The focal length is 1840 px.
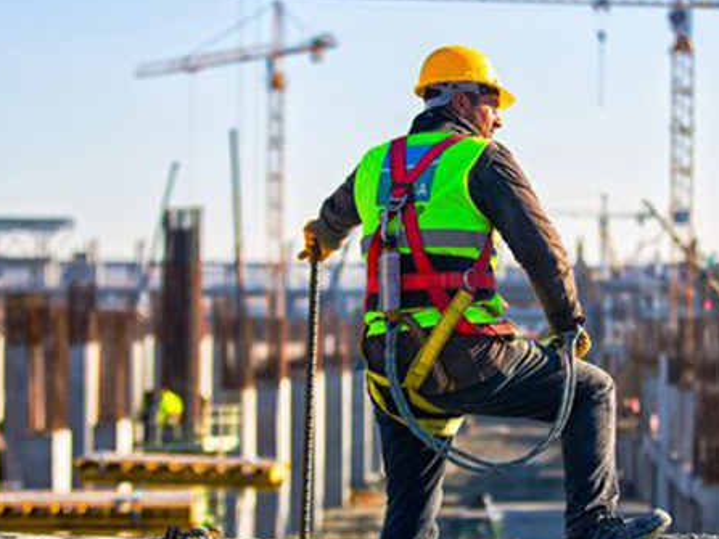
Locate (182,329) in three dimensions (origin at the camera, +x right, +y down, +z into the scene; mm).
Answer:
(-2529, 854, 26501)

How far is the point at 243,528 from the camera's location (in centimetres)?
2400

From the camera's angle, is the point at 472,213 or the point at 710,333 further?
the point at 710,333

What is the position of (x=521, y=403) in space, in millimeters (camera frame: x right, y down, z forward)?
(450, 370, 5081)

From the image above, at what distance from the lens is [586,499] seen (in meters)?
5.03

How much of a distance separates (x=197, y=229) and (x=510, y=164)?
21705 millimetres

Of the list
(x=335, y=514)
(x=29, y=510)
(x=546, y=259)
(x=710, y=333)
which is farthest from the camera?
(x=335, y=514)

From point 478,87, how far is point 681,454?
2385cm

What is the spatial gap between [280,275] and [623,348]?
15035 mm

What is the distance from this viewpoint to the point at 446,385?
4.96 metres

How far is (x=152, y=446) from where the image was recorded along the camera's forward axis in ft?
83.2

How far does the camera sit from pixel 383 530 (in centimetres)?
516

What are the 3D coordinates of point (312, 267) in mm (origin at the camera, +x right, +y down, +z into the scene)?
(-161, -5, 6395)

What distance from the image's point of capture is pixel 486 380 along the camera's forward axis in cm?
498

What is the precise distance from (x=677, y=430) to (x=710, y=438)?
4.55m

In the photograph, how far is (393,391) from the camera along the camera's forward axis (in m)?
4.92

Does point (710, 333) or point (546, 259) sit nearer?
point (546, 259)

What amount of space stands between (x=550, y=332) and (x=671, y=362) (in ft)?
87.3

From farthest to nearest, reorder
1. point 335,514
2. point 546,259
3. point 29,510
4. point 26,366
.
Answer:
point 335,514
point 26,366
point 29,510
point 546,259

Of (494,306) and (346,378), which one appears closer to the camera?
(494,306)

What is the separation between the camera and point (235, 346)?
28964mm

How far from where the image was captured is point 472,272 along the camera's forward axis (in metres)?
4.96

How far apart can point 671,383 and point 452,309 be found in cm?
2665
